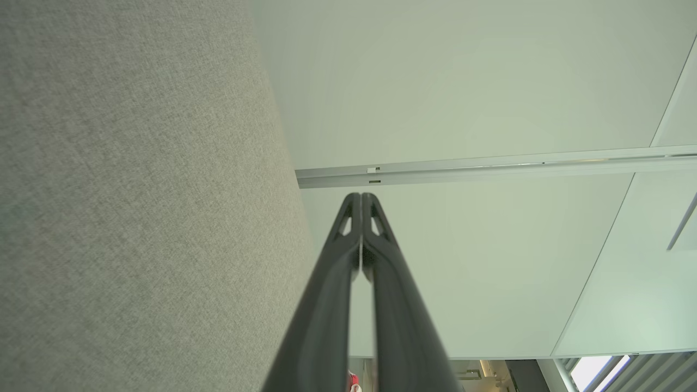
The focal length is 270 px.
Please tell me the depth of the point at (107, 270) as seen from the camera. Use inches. 5.2 inches.
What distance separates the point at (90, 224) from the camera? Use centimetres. 12.6 centimetres.
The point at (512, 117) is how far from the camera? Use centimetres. 63.7 centimetres.
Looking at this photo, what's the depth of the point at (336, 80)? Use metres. 0.641 metres.
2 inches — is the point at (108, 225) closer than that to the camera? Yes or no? No.
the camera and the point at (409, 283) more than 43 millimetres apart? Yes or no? Yes.
